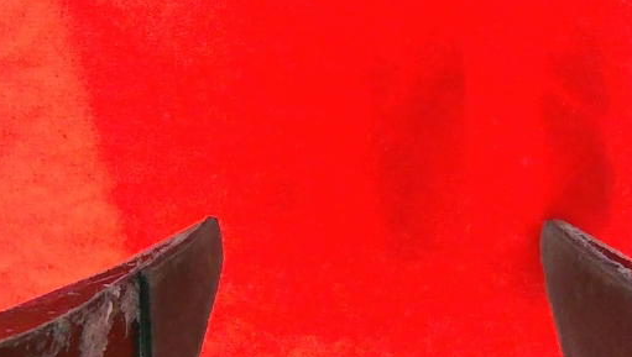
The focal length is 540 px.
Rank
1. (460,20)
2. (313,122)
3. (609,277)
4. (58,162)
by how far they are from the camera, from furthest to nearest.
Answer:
(58,162), (313,122), (460,20), (609,277)

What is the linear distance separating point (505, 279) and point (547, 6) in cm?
7.8

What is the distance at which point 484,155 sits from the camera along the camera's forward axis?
0.467 feet

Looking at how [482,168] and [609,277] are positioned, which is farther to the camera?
[482,168]

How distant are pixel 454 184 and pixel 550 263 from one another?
0.03 m

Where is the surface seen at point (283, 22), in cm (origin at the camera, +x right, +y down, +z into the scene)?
(-0.8, -4.2, 14.6)

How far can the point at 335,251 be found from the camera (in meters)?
0.17

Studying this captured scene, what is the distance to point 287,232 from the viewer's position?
168mm

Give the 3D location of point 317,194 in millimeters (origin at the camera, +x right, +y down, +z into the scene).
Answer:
(1, 5, 161)

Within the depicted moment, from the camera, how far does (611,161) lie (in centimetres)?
13.3

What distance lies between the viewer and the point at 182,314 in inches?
4.93

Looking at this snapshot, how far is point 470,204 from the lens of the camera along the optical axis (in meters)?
0.15

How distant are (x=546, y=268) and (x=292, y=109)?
8.3cm

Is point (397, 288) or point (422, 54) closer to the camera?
point (422, 54)

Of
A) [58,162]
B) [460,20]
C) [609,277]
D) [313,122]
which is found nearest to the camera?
[609,277]

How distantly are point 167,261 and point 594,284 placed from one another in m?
0.09

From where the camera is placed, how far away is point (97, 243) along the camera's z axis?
0.18m

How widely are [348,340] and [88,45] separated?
0.12 m

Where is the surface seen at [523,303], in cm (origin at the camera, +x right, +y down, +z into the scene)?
(6.2, 3.8, 15.4)

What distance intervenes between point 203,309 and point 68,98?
0.08m

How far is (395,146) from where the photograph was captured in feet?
0.49

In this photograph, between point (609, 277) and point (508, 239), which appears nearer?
point (609, 277)

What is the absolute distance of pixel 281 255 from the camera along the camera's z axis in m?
0.17
